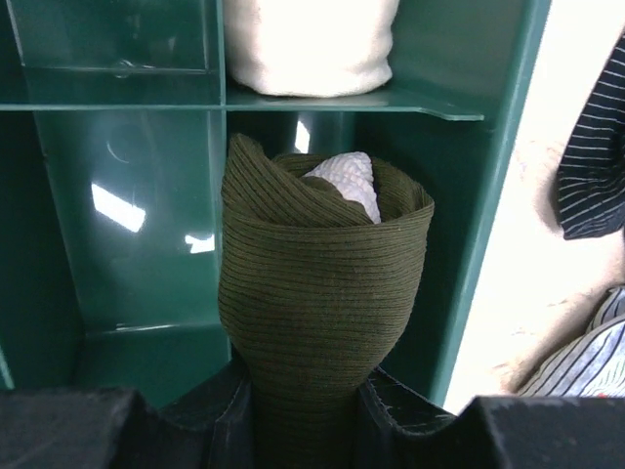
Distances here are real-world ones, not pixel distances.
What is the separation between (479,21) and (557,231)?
0.565ft

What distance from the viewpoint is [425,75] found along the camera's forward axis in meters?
0.114

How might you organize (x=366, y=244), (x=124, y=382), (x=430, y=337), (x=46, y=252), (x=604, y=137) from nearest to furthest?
1. (x=366, y=244)
2. (x=430, y=337)
3. (x=46, y=252)
4. (x=124, y=382)
5. (x=604, y=137)

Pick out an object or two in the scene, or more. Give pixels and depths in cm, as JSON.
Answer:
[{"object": "soft cream cloth roll", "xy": [310, 44], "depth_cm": 10.0}, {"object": "dark olive-green ribbed cloth underwear", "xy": [319, 282], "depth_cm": 9.0}]

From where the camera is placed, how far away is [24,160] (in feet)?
0.444

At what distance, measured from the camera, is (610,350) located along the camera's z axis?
0.244 metres

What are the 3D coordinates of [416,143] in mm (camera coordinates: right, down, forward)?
(31, -27, 125)

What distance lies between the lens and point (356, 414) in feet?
0.309

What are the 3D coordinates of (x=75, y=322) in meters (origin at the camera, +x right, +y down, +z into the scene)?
(-0.099, 0.037, 0.175)

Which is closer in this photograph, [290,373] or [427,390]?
[290,373]

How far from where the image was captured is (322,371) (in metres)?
0.094

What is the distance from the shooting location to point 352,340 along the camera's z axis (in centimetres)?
9.3

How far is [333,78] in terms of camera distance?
10.6cm

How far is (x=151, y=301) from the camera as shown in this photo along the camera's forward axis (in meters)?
0.188

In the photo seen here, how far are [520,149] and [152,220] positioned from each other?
0.171 metres

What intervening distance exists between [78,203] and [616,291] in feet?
0.970

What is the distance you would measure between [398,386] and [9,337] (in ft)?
0.358

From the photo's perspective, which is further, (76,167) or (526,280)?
(526,280)
